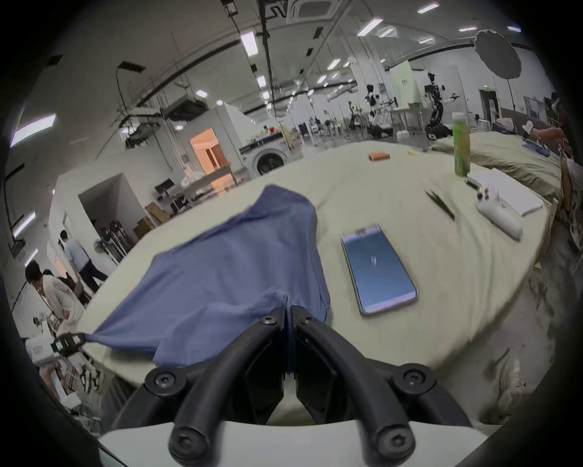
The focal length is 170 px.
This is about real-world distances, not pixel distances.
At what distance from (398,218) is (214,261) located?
40.0 centimetres

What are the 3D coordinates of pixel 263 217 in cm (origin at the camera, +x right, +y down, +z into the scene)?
(-7.6, -4.3, 46.0)

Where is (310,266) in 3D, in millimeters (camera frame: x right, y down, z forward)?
(29, 51, 264)

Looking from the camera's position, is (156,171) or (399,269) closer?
(399,269)

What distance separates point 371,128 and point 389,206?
4.874 metres

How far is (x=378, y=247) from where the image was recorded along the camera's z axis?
0.239 meters

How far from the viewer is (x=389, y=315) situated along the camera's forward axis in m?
0.158

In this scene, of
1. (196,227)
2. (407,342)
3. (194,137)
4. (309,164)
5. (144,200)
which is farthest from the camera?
(194,137)

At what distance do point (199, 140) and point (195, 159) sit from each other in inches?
32.23

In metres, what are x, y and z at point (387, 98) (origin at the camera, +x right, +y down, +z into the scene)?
(3.704, -5.242, 4.617)

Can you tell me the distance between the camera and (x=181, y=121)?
4.738m

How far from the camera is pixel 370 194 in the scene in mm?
392

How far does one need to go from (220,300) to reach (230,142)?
729.8 centimetres

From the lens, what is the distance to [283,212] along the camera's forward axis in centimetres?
43.2

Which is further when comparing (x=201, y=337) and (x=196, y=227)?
(x=196, y=227)

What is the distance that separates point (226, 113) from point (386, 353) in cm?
768.7

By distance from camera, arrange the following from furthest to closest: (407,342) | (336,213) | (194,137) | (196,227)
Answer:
(194,137), (196,227), (336,213), (407,342)

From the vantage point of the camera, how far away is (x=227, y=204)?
0.799 meters

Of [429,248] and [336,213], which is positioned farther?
[336,213]

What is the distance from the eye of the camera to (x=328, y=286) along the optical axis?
0.742 ft

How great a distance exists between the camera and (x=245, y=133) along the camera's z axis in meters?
6.827

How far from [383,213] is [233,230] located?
0.386 meters

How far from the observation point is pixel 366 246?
24.9 cm
